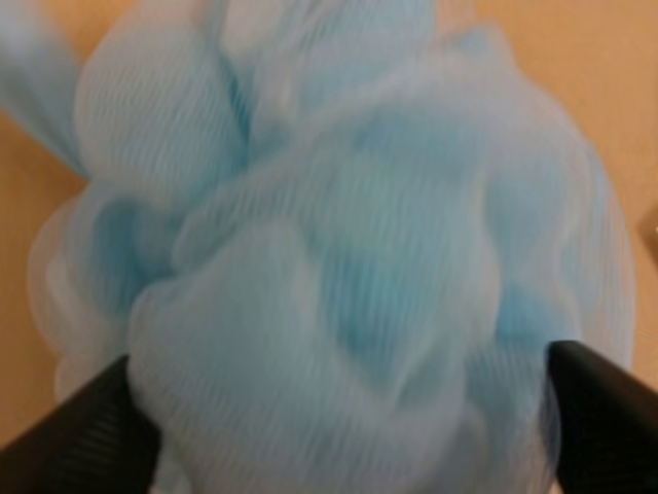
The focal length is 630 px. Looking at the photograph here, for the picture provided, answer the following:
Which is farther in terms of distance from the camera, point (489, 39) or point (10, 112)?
point (489, 39)

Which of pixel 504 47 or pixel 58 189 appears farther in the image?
pixel 504 47

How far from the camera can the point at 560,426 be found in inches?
4.40

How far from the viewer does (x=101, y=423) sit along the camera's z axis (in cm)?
9.4

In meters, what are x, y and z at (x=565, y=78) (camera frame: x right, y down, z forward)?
(0.092, -0.067, 0.250)

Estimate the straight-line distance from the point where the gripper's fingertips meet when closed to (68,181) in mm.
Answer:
132

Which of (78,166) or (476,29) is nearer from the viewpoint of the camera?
(78,166)

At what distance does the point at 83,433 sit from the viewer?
8.9cm

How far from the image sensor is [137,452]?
10.7cm

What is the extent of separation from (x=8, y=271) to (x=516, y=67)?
7.60 inches

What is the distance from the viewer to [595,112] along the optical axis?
0.25 meters

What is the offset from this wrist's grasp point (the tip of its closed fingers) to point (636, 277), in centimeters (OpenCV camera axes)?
(10.9, -1.7, 11.3)

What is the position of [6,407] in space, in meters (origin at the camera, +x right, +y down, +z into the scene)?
(-0.095, 0.046, 0.185)

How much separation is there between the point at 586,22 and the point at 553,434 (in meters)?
0.20

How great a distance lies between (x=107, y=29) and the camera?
0.723 ft

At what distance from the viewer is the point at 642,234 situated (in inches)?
9.38

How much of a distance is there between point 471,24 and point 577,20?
0.155 ft

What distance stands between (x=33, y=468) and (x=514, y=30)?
234 mm

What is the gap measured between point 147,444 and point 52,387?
92 millimetres

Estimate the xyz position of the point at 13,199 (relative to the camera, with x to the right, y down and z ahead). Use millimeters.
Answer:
(-100, -16, 200)

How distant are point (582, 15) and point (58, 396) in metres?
0.24

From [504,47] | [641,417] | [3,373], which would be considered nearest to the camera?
[641,417]

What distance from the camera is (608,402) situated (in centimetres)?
9.5

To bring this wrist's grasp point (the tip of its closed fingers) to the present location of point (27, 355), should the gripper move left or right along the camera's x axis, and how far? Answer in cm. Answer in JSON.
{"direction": "left", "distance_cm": 9.5}

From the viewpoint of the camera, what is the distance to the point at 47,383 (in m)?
0.19

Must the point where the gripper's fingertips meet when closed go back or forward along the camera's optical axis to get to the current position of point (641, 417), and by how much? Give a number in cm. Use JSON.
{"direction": "back", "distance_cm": 3.2}

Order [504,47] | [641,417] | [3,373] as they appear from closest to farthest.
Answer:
[641,417]
[3,373]
[504,47]
